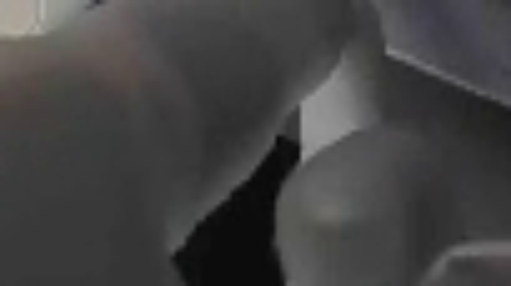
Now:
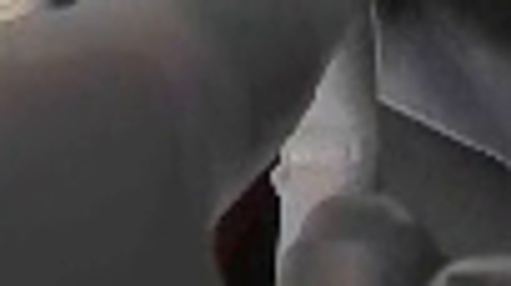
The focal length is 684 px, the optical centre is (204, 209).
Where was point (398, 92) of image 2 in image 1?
hidden
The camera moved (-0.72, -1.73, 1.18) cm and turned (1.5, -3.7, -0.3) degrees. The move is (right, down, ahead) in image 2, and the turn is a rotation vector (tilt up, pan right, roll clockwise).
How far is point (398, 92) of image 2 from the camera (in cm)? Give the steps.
In image 1: hidden, so can't triangulate
Estimated depth: about 17.7 cm
